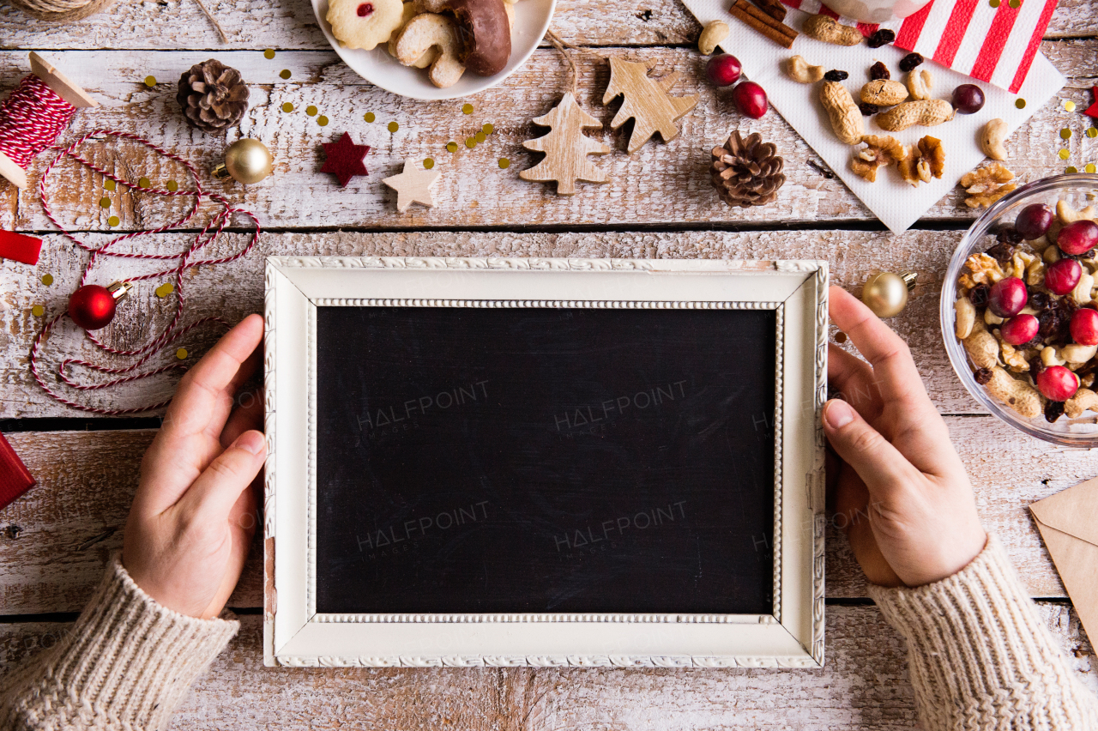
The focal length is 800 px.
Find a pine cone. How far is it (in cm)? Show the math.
Pixel: (747, 170)
Edge pixels: (714, 148), (776, 196)
Span in the image = √((776 − 714)² + (196 − 148)²) = 78 px
Real span ≈ 4.5 cm
Depth = focal length × real span ÷ span in the image = 800 × 4.5 ÷ 78 = 46.2 cm
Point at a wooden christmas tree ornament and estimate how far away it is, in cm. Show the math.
Pixel: (565, 148)
Edge pixels: (561, 195), (571, 93)
Span in the image = √((571 − 561)² + (195 − 93)²) = 102 px
Real span ≈ 6.0 cm
Depth = focal length × real span ÷ span in the image = 800 × 6.0 ÷ 102 = 47.1 cm
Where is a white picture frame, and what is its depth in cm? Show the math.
Pixel: (545, 630)
Edge pixels: (268, 468), (822, 463)
Span in the image = √((822 − 268)² + (468 − 463)²) = 554 px
Real span ≈ 30.5 cm
Depth = focal length × real span ÷ span in the image = 800 × 30.5 ÷ 554 = 44.0 cm
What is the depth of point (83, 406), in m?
0.474
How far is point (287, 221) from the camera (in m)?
0.473
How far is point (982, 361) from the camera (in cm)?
45.2
